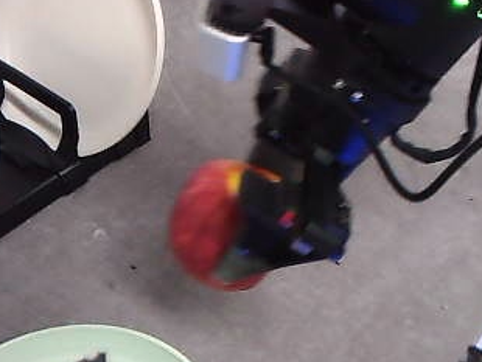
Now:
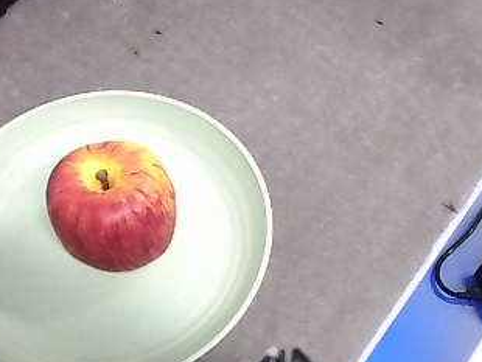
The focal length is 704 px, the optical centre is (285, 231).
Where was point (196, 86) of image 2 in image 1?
[165, 319]
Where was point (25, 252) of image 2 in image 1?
out of view
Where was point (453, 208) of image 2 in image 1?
out of view
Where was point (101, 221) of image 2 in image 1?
out of view
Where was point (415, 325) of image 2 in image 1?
out of view
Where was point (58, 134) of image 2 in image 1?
out of view
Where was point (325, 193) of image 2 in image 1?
out of view
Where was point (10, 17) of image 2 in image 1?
out of view
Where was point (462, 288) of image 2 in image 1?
out of view
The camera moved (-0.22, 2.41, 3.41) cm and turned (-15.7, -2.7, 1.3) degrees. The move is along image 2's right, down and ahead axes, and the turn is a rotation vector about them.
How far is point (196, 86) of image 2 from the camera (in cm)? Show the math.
In image 1: (165, 319)
Lens distortion: small
Corrected for the turn = (165, 319) rotated by (15.7, 2.7, -1.3) degrees = (199, 127)
Parallax in y = 127 - 86 = 41 px
Pixels from centre = 127 - 231 = -104 px
Depth = (focal length · move down - pixels from centre · move ahead) / parallax = (704 · 2.41 - (-104) · 3.41) / 41 = (1696.64 - (-354.64)) / 41 = 2051.28 / 41 = 50.0 cm
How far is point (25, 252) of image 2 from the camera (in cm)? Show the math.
In image 1: out of view, so can't triangulate
Depth ≈ 44.0 cm
